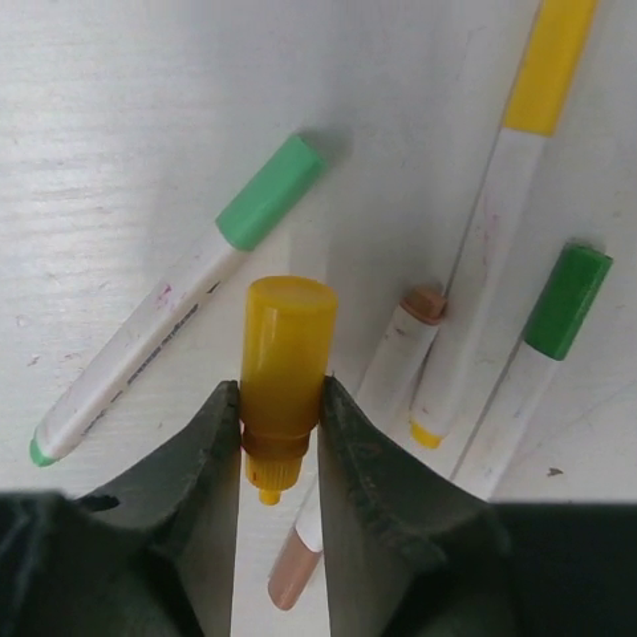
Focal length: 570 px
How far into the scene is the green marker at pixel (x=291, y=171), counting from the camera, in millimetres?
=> 143
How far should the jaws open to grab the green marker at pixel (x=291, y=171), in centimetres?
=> 1.3
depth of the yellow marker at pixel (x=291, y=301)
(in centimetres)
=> 12.3
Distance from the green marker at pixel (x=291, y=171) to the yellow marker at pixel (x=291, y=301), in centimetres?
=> 3.9
